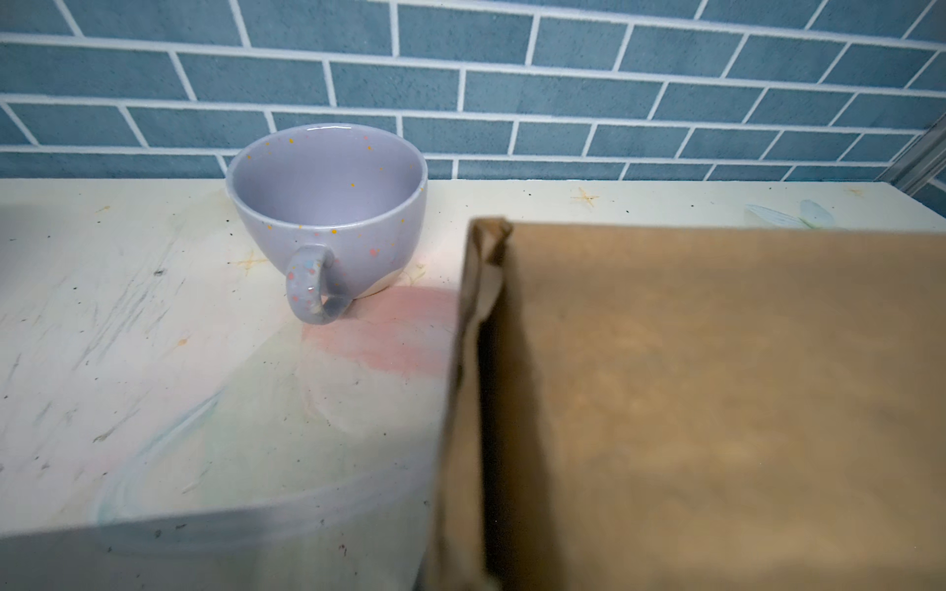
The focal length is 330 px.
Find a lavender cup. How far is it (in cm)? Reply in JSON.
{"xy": [326, 185], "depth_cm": 26.3}
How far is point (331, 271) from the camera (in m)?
0.195
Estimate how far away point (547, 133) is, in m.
0.377
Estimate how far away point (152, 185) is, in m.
0.314
